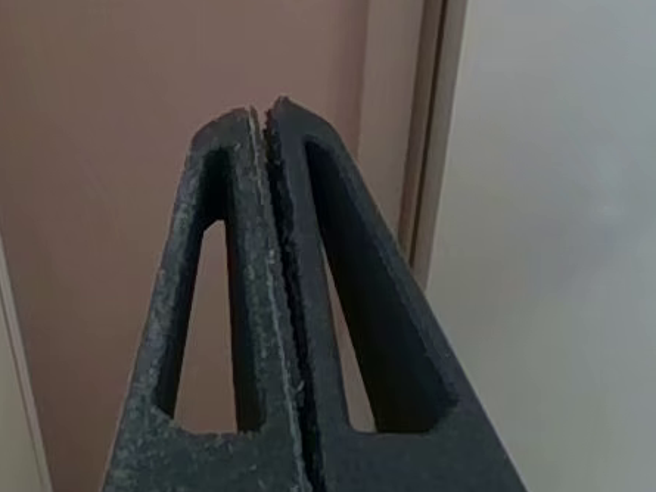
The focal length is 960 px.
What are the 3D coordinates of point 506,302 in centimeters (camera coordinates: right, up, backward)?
(15.4, -4.9, -89.5)

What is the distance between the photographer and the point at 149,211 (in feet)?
2.670

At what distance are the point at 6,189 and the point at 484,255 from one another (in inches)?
16.40

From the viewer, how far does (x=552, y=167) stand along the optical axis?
2.694ft

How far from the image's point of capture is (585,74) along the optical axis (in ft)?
2.548

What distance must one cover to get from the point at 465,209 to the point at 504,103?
10.0 cm

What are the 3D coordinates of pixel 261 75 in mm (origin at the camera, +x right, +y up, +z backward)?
(-55, 138, -765)

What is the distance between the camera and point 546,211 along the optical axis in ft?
2.771

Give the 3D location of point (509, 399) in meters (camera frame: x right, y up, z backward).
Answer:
(0.166, -0.144, -0.956)

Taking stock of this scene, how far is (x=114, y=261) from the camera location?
843 millimetres

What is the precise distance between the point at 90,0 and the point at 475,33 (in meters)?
0.296

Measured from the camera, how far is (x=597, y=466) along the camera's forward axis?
1.018 m

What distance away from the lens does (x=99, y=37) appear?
2.392ft

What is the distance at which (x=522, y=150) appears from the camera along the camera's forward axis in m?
0.809

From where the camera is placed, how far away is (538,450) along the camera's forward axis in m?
0.996
